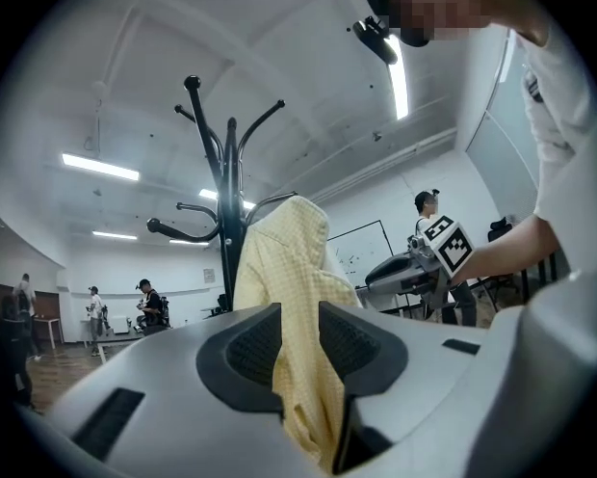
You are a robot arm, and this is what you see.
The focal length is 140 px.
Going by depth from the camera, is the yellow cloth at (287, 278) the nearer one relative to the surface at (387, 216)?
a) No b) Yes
b) Yes
